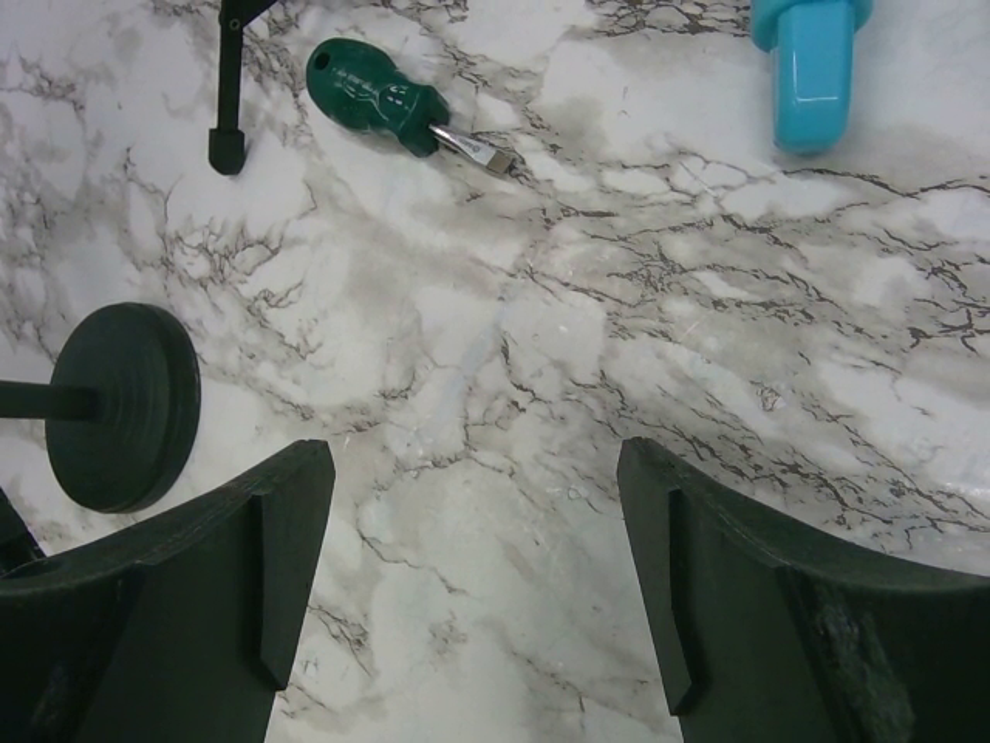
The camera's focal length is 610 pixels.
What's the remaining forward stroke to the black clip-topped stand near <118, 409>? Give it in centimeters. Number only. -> 9.8
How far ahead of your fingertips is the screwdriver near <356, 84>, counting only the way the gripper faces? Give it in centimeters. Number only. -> 15.7
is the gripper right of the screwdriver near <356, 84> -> Yes.
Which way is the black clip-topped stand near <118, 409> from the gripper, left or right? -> left
